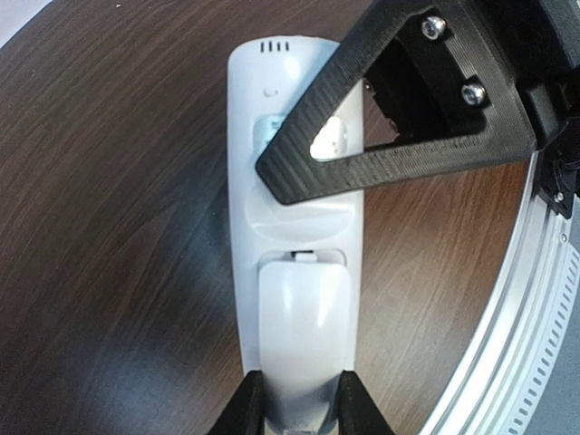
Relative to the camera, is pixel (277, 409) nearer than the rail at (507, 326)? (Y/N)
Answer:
Y
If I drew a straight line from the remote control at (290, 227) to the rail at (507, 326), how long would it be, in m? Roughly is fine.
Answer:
0.26 m
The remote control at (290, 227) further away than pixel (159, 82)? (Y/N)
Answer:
N
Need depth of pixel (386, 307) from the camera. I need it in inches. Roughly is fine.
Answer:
9 in
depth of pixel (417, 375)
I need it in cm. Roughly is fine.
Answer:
21 cm
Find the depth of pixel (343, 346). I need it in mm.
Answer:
86 mm
